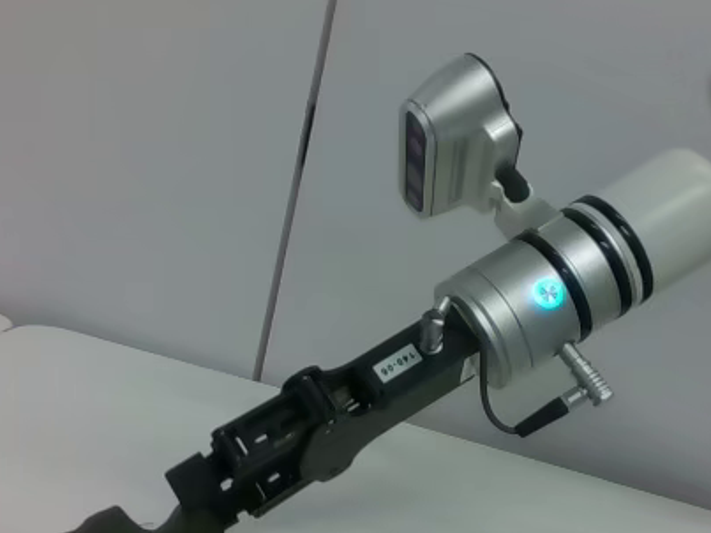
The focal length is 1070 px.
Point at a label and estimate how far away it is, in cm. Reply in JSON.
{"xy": [403, 357], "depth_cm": 50.3}
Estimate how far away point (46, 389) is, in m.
0.68
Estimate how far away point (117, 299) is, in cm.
80.8
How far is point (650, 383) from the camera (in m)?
0.73
